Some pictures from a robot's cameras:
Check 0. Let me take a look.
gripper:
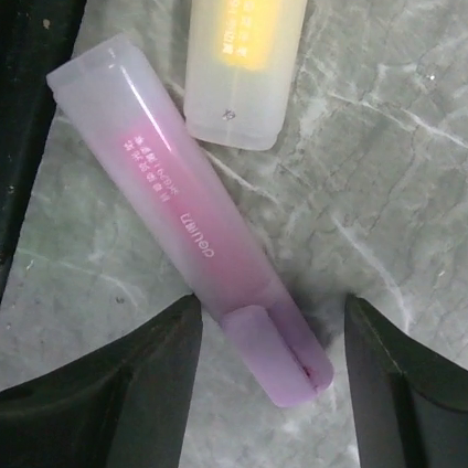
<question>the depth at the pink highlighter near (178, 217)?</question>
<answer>About 4.8 inches.</answer>
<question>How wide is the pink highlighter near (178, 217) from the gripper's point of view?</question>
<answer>About 0.9 inches.</answer>
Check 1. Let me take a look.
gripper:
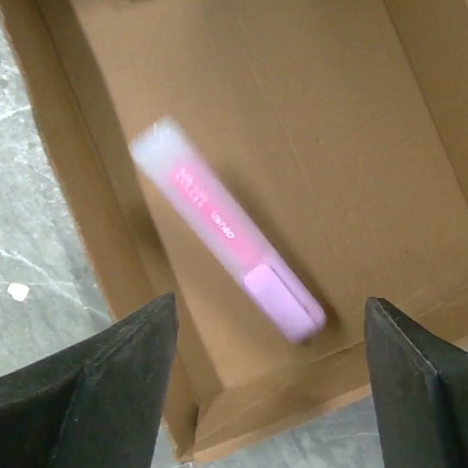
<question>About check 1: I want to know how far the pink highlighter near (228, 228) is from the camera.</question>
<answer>About 9.5 inches.</answer>
